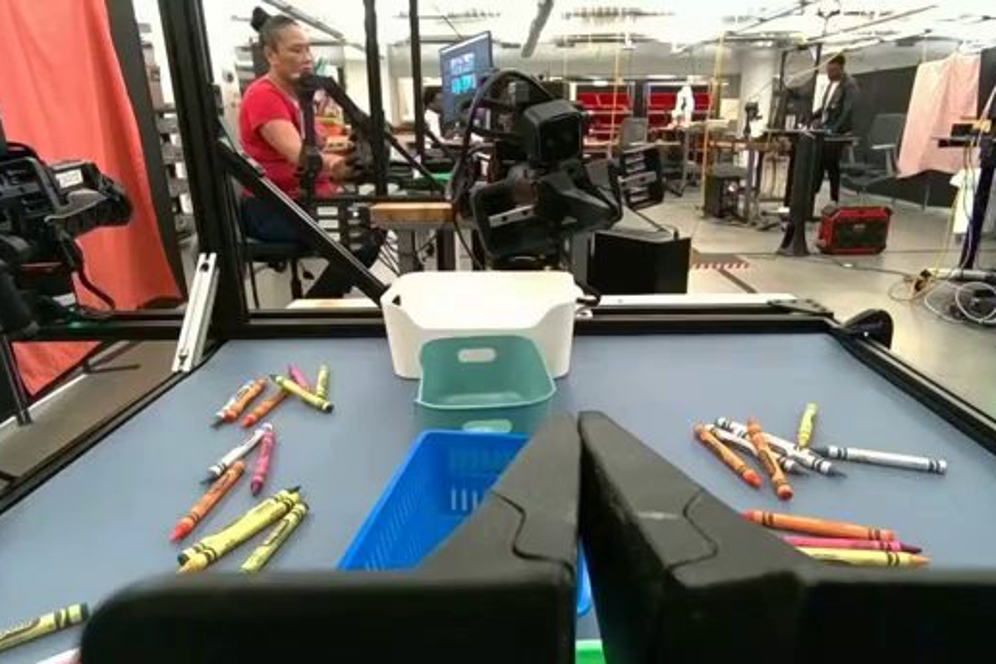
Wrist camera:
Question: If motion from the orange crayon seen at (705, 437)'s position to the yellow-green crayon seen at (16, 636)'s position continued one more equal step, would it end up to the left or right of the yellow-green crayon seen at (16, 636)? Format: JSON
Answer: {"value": "left"}

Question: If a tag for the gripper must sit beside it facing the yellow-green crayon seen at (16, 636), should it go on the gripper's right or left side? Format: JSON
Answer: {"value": "left"}

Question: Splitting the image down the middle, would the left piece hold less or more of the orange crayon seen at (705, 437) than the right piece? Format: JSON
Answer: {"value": "less"}

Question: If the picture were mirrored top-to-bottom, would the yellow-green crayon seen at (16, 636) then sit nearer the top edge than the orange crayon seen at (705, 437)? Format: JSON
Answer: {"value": "yes"}

